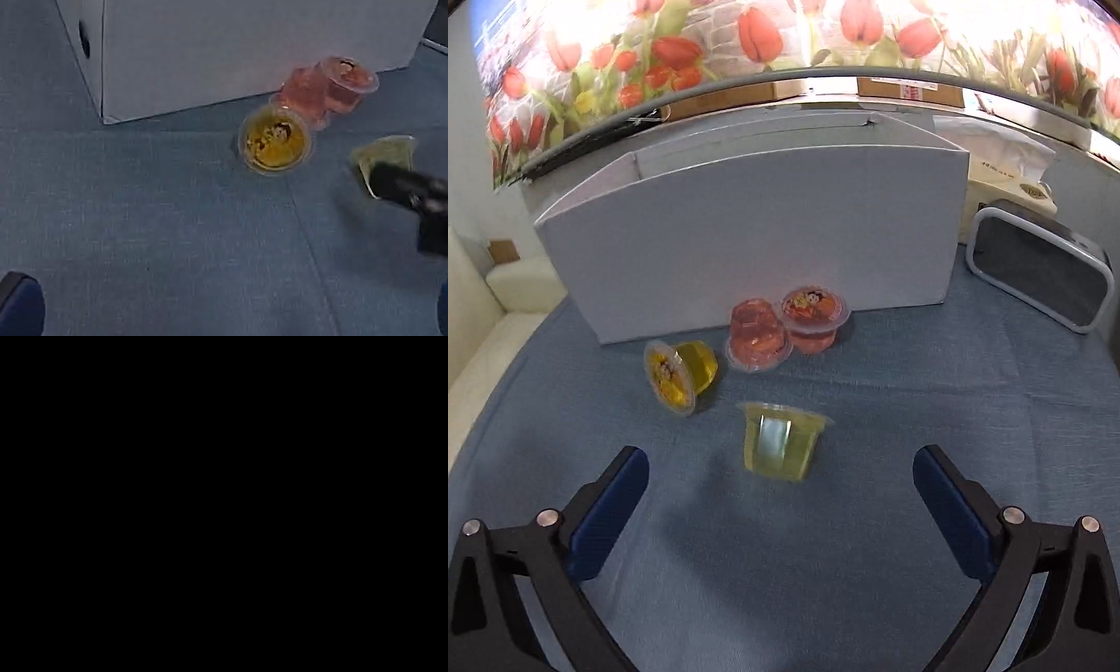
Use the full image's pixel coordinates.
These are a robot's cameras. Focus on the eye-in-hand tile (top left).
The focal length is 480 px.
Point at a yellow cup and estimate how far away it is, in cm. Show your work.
Position in the image: (274, 143)
Endpoints: (245, 162), (301, 119)
Span in pixels = √((301 − 245)² + (162 − 119)²) = 71 px
Real span ≈ 4.4 cm
Distance = focal length × real span ÷ span in pixels = 480 × 4.4 ÷ 71 = 29.7 cm
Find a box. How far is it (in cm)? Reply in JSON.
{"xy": [254, 18], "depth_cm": 30.0}
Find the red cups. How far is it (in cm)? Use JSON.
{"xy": [333, 88], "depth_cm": 34.2}
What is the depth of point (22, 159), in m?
0.271
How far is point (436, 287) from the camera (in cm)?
26.4
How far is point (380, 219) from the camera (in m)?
0.295
